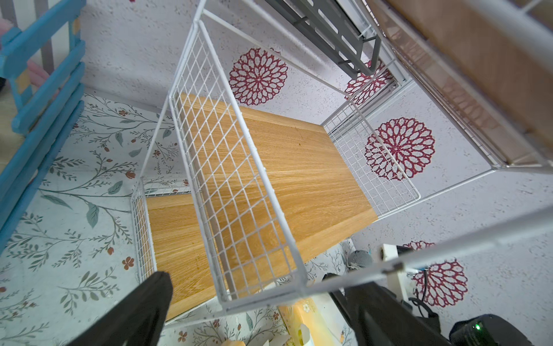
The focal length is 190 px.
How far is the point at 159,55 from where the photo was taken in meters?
0.424

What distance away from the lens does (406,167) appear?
674mm

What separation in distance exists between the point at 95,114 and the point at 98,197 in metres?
0.175

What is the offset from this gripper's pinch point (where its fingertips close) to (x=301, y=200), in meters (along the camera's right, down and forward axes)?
(0.044, -0.019, 0.129)

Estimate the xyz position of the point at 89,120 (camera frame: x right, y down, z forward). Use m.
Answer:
(-0.344, -0.095, 0.382)

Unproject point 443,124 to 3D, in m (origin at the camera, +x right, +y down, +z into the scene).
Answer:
(0.566, -0.137, 0.604)

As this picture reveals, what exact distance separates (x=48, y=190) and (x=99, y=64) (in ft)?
0.874

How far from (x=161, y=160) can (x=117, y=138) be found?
3.68 inches

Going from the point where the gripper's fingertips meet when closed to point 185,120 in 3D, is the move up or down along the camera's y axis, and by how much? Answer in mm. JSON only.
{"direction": "up", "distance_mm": 95}

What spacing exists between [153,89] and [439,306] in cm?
100.5

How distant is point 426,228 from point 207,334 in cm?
70.1

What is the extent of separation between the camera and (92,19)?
348mm

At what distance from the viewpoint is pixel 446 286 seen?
0.582m

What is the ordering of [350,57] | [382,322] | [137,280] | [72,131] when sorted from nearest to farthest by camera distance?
[382,322] < [137,280] < [72,131] < [350,57]

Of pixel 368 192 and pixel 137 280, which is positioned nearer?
pixel 137 280

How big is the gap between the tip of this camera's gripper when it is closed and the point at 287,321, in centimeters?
39.6

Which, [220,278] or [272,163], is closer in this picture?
[220,278]

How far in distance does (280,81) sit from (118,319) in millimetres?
598

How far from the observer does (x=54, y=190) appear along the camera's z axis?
0.979 ft

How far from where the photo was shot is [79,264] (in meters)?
0.275

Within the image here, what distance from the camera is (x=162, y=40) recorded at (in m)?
0.403

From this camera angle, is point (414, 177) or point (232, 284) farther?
point (414, 177)

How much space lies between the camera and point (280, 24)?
0.441m

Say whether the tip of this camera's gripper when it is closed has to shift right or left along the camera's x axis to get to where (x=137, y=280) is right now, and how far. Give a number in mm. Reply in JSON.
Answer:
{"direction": "left", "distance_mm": 195}

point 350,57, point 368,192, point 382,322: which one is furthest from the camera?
point 368,192

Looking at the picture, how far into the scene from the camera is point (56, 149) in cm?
31.2

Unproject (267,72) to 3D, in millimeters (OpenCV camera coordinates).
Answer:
(12, -258, 538)
